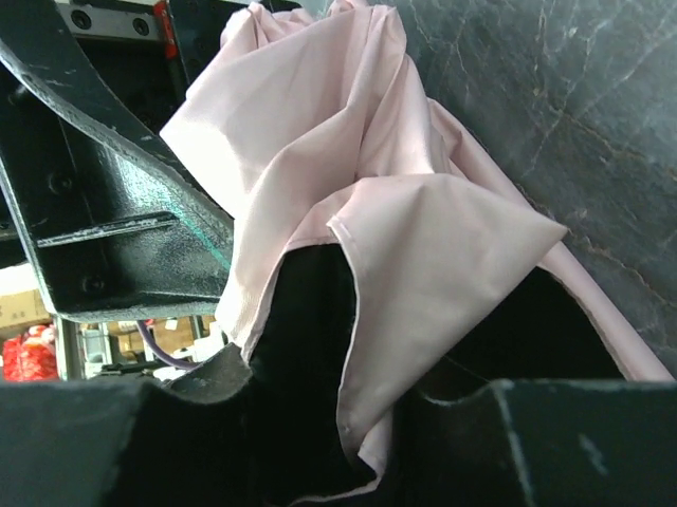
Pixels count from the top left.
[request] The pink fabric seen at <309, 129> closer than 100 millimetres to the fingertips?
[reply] Yes.
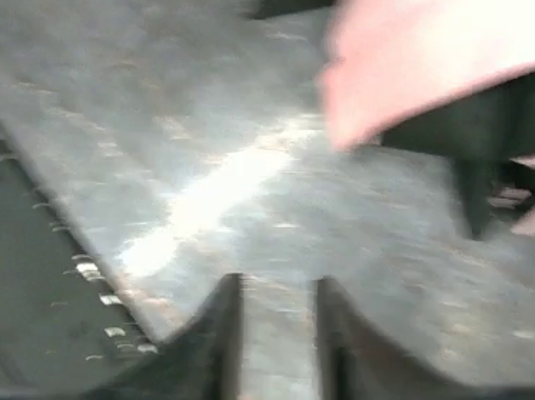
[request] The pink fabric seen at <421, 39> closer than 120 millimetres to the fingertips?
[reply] Yes.
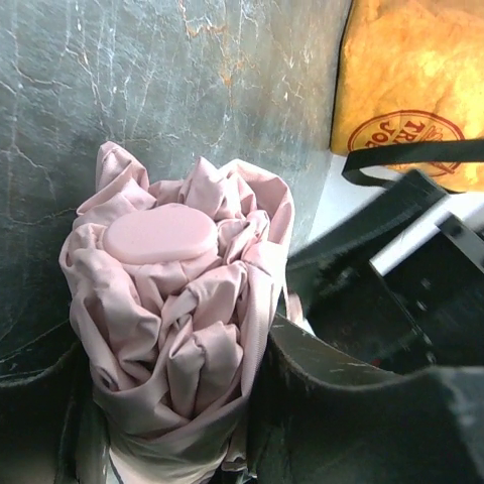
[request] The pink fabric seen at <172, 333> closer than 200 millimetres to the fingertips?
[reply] Yes.
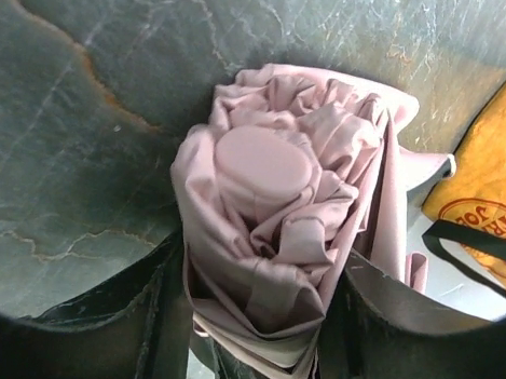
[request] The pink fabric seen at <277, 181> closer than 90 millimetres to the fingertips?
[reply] Yes.
